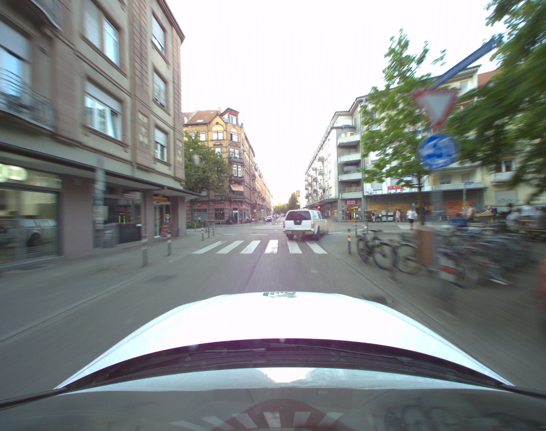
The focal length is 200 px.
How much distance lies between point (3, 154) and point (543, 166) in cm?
1514

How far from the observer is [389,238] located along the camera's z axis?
449 cm

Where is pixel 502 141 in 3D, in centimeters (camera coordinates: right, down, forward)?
(682, -217, 616)

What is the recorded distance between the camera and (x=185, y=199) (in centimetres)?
1584

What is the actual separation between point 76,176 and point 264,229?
46.6ft

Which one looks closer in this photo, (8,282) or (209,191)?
(8,282)

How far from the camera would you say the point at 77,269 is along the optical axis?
577 cm

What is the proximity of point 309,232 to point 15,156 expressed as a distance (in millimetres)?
10194

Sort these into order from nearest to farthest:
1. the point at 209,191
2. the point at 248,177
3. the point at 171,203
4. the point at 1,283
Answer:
the point at 1,283, the point at 171,203, the point at 209,191, the point at 248,177

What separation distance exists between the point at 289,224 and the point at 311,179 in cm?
4779

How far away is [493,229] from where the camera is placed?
5.21 m

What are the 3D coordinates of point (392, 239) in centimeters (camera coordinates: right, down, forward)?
(259, 56, 457)

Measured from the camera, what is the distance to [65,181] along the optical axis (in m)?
7.10

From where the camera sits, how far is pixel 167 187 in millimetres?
11380

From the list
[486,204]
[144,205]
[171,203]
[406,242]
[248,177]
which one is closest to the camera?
[406,242]

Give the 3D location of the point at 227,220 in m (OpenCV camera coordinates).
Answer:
(-8.70, 1.10, 35.94)

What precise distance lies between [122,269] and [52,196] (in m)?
4.17

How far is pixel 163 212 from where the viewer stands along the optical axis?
17.0 metres

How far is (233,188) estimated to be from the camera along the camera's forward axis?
37330 mm

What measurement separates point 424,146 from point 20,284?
8837 mm

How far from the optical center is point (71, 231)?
7.23m

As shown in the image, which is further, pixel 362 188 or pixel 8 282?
pixel 362 188

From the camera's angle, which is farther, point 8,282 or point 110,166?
point 110,166
